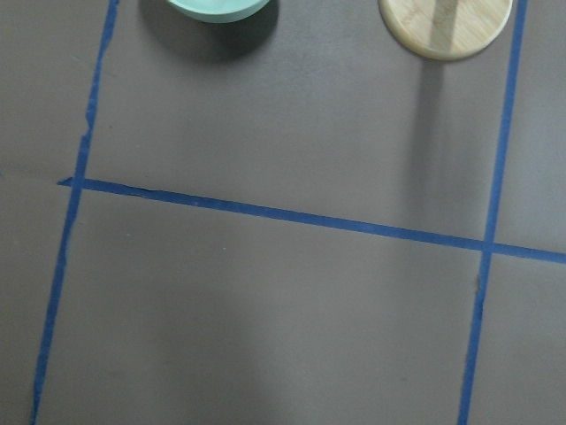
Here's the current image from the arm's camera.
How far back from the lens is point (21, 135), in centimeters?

38.5

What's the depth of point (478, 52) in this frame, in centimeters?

41.1

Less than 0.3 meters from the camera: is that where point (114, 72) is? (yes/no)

no

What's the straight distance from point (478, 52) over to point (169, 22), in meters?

0.308

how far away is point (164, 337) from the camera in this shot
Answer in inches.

15.2

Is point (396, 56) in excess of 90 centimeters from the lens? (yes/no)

no

